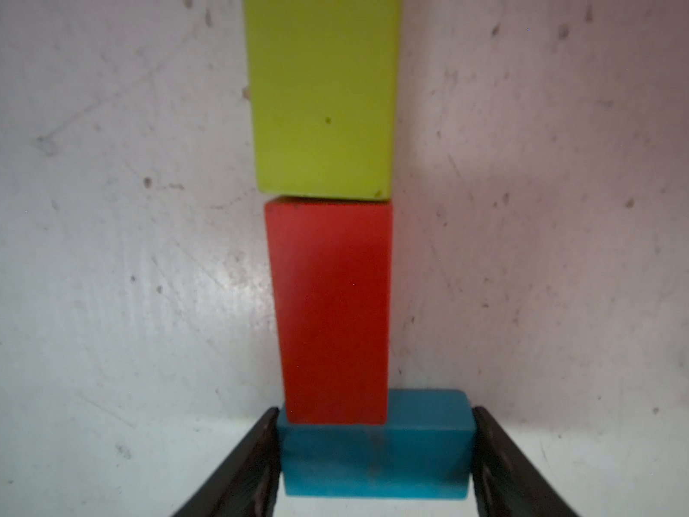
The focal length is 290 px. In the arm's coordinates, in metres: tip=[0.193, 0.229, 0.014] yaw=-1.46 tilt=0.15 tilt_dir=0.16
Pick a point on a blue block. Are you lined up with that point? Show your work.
Blue block: at (373, 465)
Going straight down, the gripper lands at: (383, 423)
Error right in the picture ≈ -0.003 m
Error up in the picture ≈ -0.007 m
Picture right, in the arm's axes = (cos(yaw), sin(yaw)) = (cos(-1.46), sin(-1.46)) = (0.111, -0.994)
Picture up, in the arm's axes = (-sin(yaw), cos(yaw)) = (0.994, 0.111)
Move = error right · picture right + error up · picture up = -0.003 · (0.111, -0.994) + (-0.007) · (0.994, 0.111) = (-0.007, 0.002) m
Target = tip + move = (0.193, 0.229) + (-0.007, 0.002) = (0.186, 0.231) m
Distance to move = √((-0.007)² + 0.002²) = 0.007 m
Lined up (within 0.02 m)? 0.007 < 0.02, so yes
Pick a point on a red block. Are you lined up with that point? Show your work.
Red block: at (334, 308)
Going straight down, the gripper lands at: (383, 423)
Error right in the picture ≈ -0.013 m
Error up in the picture ≈ 0.042 m
Picture right, in the arm's axes = (cos(yaw), sin(yaw)) = (cos(-1.46), sin(-1.46)) = (0.111, -0.994)
Picture up, in the arm's axes = (-sin(yaw), cos(yaw)) = (0.994, 0.111)
Move = error right · picture right + error up · picture up = -0.013 · (0.111, -0.994) + 0.042 · (0.994, 0.111) = (0.040, 0.018) m
Target = tip + move = (0.193, 0.229) + (0.040, 0.018) = (0.233, 0.247) m
Distance to move = √(0.040² + 0.018²) = 0.044 m
Lined up (within 0.02 m)? 0.044 ≥ 0.02, so no
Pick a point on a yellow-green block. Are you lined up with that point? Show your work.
Yellow-green block: at (323, 98)
Going straight down, the gripper lands at: (383, 423)
Error right in the picture ≈ -0.013 m
Error up in the picture ≈ 0.088 m
Picture right, in the arm's axes = (cos(yaw), sin(yaw)) = (cos(-1.46), sin(-1.46)) = (0.111, -0.994)
Picture up, in the arm's axes = (-sin(yaw), cos(yaw)) = (0.994, 0.111)
Move = error right · picture right + error up · picture up = -0.013 · (0.111, -0.994) + 0.088 · (0.994, 0.111) = (0.086, 0.023) m
Target = tip + move = (0.193, 0.229) + (0.086, 0.023) = (0.279, 0.252) m
Distance to move = √(0.086² + 0.023²) = 0.089 m
Lined up (within 0.02 m)? 0.089 ≥ 0.02, so no
